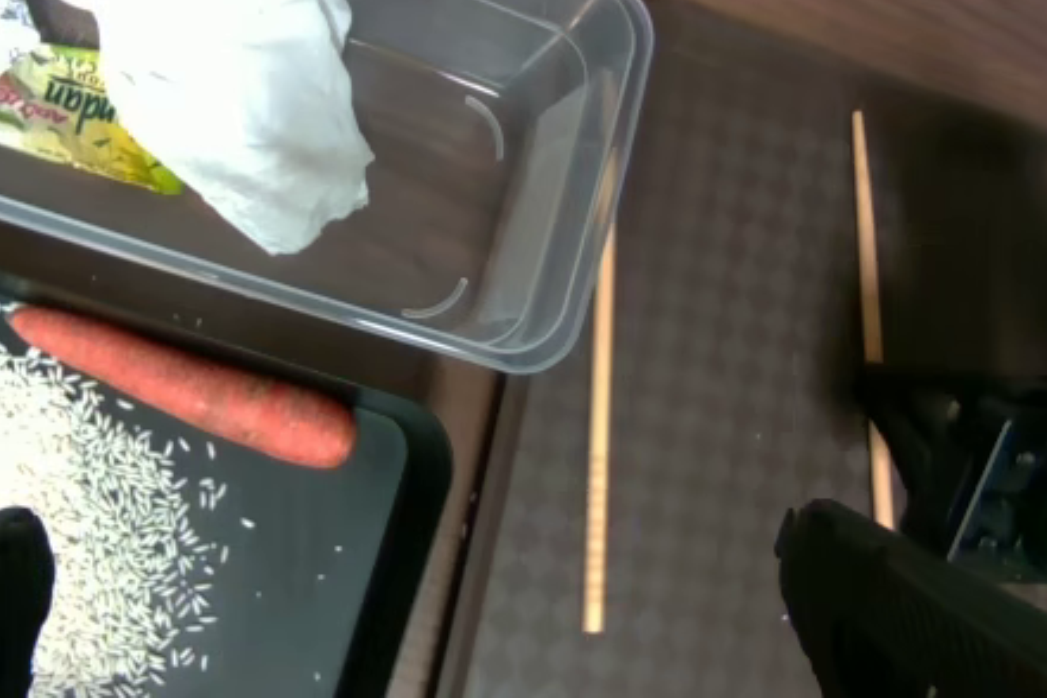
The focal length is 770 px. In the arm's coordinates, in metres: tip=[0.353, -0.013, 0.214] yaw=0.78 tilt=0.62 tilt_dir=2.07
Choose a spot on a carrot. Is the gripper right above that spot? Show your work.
Carrot: at (257, 411)
Where the gripper would land: (311, 430)
Offset right in the picture ≈ -0.020 m
Offset up in the picture ≈ 0.007 m
Picture right, in the arm's axes = (cos(yaw), sin(yaw)) = (cos(0.78), sin(0.78)) = (0.711, 0.703)
Picture up, in the arm's axes = (-sin(yaw), cos(yaw)) = (-0.703, 0.711)
Move = offset right × picture right + offset up × picture up = -0.020 × (0.711, 0.703) + 0.007 × (-0.703, 0.711) = (-0.019, -0.009) m
New position = tip + move = (0.353, -0.013) + (-0.019, -0.009) = (0.334, -0.022) m
Distance to move = √((-0.019)² + (-0.009)²) = 0.021 m
Lined up (within 0.02 m)? 0.021 ≥ 0.02, so no
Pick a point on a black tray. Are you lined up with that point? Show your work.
Black tray: at (305, 635)
Where the gripper would land: (311, 430)
Offset right in the picture ≈ 0.001 m
Offset up in the picture ≈ -0.081 m
Picture right, in the arm's axes = (cos(yaw), sin(yaw)) = (cos(0.78), sin(0.78)) = (0.711, 0.703)
Picture up, in the arm's axes = (-sin(yaw), cos(yaw)) = (-0.703, 0.711)
Move = offset right × picture right + offset up × picture up = 0.001 × (0.711, 0.703) + (-0.081) × (-0.703, 0.711) = (0.058, -0.057) m
New position = tip + move = (0.353, -0.013) + (0.058, -0.057) = (0.411, -0.070) m
Distance to move = √(0.058² + (-0.057)²) = 0.081 m
Lined up (within 0.02 m)? 0.081 ≥ 0.02, so no
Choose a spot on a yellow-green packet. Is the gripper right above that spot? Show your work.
Yellow-green packet: at (51, 119)
Where the gripper would land: (311, 430)
Offset right in the picture ≈ -0.101 m
Offset up in the picture ≈ 0.114 m
Picture right, in the arm's axes = (cos(yaw), sin(yaw)) = (cos(0.78), sin(0.78)) = (0.711, 0.703)
Picture up, in the arm's axes = (-sin(yaw), cos(yaw)) = (-0.703, 0.711)
Move = offset right × picture right + offset up × picture up = -0.101 × (0.711, 0.703) + 0.114 × (-0.703, 0.711) = (-0.152, 0.010) m
New position = tip + move = (0.353, -0.013) + (-0.152, 0.010) = (0.201, -0.003) m
Distance to move = √((-0.152)² + 0.010²) = 0.152 m
Lined up (within 0.02 m)? 0.152 ≥ 0.02, so no
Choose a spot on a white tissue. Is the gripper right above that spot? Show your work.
White tissue: at (226, 77)
Where the gripper would land: (311, 430)
Offset right in the picture ≈ -0.037 m
Offset up in the picture ≈ 0.132 m
Picture right, in the arm's axes = (cos(yaw), sin(yaw)) = (cos(0.78), sin(0.78)) = (0.711, 0.703)
Picture up, in the arm's axes = (-sin(yaw), cos(yaw)) = (-0.703, 0.711)
Move = offset right × picture right + offset up × picture up = -0.037 × (0.711, 0.703) + 0.132 × (-0.703, 0.711) = (-0.119, 0.068) m
New position = tip + move = (0.353, -0.013) + (-0.119, 0.068) = (0.234, 0.055) m
Distance to move = √((-0.119)² + 0.068²) = 0.137 m
Lined up (within 0.02 m)? 0.137 ≥ 0.02, so no
